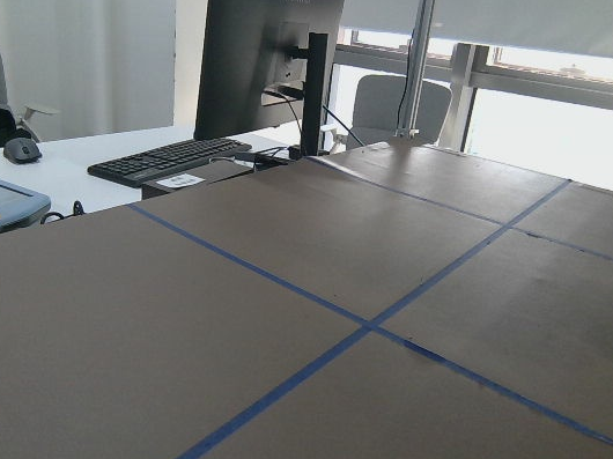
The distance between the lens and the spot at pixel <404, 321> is 0.537 metres.
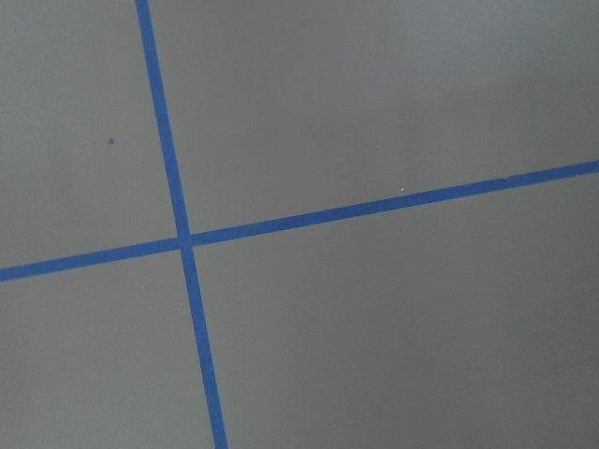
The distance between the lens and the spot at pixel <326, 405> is 0.350 metres.
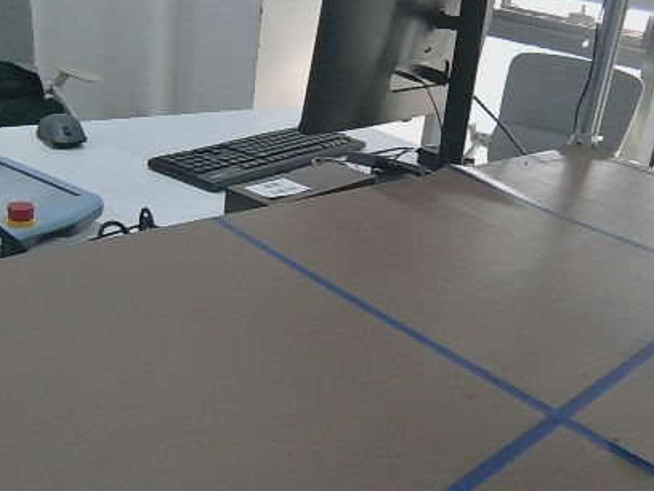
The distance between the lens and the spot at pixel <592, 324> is 0.648 metres.
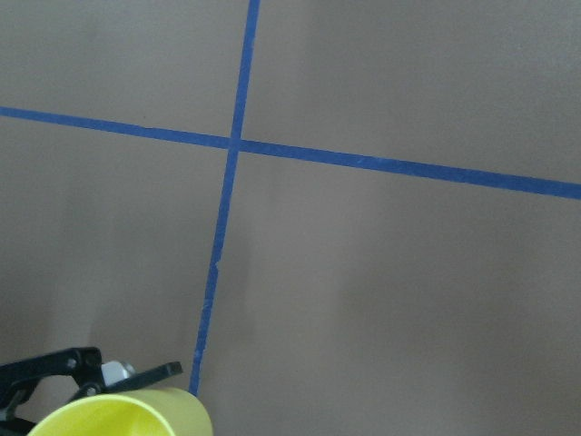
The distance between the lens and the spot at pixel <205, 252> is 0.368 metres.
